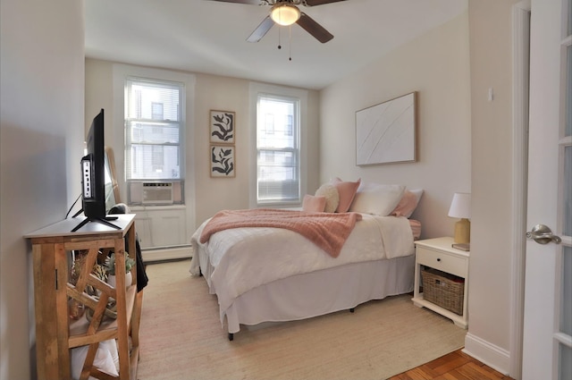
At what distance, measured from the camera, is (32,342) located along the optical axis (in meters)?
1.17

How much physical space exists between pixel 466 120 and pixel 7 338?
11.2 ft

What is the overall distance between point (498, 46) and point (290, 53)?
7.93ft

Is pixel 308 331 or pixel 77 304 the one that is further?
pixel 308 331

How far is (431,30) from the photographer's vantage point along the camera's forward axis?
2949 mm

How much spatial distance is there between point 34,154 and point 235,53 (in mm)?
2832

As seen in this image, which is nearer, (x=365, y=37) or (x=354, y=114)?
(x=365, y=37)

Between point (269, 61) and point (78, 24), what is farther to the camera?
point (269, 61)

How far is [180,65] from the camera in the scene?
3885mm

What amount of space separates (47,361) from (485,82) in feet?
8.87

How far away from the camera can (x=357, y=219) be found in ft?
8.37

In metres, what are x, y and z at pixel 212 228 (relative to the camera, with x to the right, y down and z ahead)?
(-0.69, 0.36, 2.53)

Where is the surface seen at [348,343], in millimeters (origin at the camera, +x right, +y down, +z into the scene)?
(443, 1097, 1928)

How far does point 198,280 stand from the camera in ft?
10.5

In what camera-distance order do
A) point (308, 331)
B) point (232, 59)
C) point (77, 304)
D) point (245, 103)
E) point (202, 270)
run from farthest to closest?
point (245, 103) > point (232, 59) > point (202, 270) > point (308, 331) > point (77, 304)

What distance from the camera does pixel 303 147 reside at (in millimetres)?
4957

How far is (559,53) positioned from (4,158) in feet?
7.24

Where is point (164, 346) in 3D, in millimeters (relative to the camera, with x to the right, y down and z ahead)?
(-863, 1107, 1911)

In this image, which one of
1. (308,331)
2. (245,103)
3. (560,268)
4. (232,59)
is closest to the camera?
(560,268)

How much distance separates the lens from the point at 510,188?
1.58m

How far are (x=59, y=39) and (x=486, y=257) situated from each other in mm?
2942

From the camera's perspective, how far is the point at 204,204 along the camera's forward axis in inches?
168

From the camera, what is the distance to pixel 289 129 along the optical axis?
4906mm
